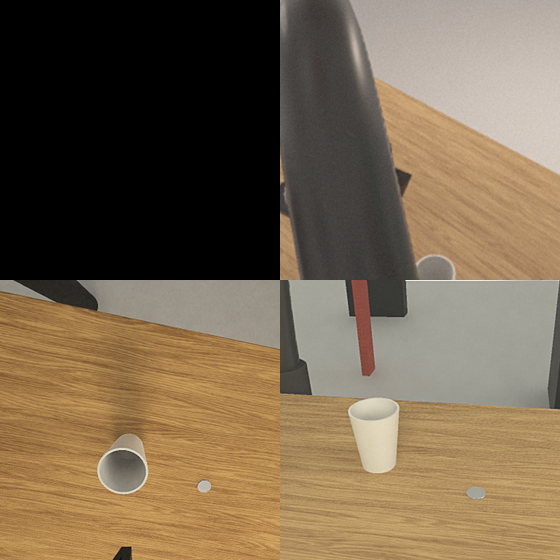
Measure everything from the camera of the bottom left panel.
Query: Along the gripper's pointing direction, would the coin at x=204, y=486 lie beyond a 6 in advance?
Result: yes
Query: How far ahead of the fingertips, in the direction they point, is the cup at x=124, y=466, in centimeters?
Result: 25.0 cm
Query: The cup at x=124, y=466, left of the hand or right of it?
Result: left
